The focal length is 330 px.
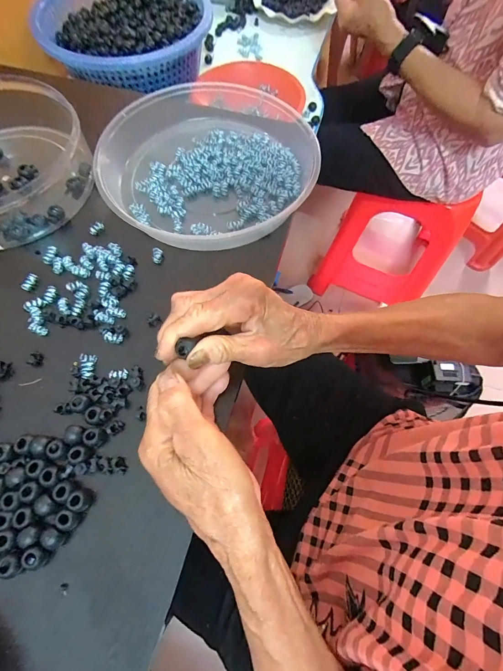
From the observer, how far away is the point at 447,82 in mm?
529

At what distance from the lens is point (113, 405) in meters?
0.272

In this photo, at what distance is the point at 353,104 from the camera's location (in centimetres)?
75.7

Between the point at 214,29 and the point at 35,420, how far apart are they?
2.698ft

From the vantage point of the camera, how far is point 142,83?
52.2cm

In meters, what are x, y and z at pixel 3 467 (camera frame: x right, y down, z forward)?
(-0.187, 0.100, 0.250)

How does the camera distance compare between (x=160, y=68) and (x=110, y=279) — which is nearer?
(x=110, y=279)

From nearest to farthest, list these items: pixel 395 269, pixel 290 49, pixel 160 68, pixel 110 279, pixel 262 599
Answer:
pixel 262 599 → pixel 110 279 → pixel 160 68 → pixel 290 49 → pixel 395 269

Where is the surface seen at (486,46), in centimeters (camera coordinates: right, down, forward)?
(36.6, -45.1, 51.5)

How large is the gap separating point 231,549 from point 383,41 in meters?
0.752

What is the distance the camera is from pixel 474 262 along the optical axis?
1.232 meters

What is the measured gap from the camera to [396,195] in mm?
745

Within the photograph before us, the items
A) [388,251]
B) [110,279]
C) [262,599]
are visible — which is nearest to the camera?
[262,599]

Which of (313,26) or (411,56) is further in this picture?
(313,26)

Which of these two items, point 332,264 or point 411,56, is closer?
point 411,56

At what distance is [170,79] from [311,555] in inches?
27.52

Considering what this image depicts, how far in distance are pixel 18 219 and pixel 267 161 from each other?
277mm

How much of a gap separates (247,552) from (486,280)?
148.1cm

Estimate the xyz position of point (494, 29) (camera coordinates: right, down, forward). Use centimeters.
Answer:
(36.4, -46.0, 49.6)

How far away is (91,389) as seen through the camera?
278 mm

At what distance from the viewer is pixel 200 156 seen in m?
0.390

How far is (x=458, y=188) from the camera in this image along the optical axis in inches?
26.69
